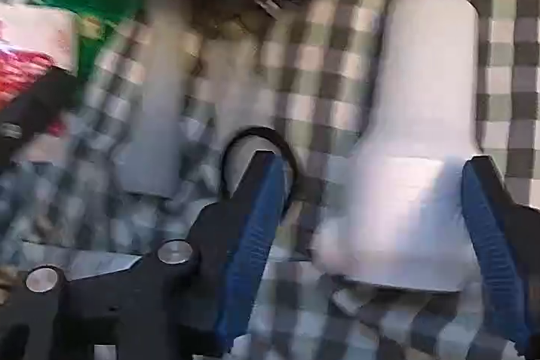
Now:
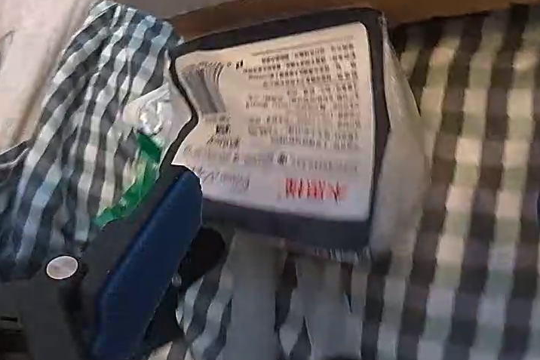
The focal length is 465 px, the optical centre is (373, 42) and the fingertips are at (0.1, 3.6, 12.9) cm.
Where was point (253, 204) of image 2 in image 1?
out of view
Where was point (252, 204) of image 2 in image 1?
out of view
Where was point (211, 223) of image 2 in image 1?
out of view
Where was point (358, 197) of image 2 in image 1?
out of view
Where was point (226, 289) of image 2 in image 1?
[132, 86]
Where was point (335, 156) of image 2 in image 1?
out of view
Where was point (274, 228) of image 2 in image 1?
out of view
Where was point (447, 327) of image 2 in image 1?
[363, 88]
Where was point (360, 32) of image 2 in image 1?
out of view
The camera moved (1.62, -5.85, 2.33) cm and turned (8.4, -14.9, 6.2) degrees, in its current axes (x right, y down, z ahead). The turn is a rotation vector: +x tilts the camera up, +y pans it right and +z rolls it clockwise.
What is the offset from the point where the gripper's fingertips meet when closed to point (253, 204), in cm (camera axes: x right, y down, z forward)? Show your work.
Same point in image 1: out of view, so can't triangulate
Estimated depth ~ 15.1 cm
Right of the camera ~ -4.2 cm
Down from the camera ~ 5.6 cm
Offset = (right, down, depth) - fingertips = (-4.2, 5.6, 15.1) - (0.1, 3.6, 12.9) = (-4.3, 2.0, 2.2) cm
If I closed now, would that point be between the fingertips? no
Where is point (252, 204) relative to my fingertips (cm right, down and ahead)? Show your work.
Same point in image 1: out of view, so can't triangulate
Estimated depth ~ 15.2 cm
Right of the camera ~ -4.2 cm
Down from the camera ~ 5.7 cm
Offset = (right, down, depth) - fingertips = (-4.2, 5.7, 15.2) - (0.1, 3.6, 12.9) = (-4.3, 2.1, 2.3) cm
If I closed now, would that point be between the fingertips? no
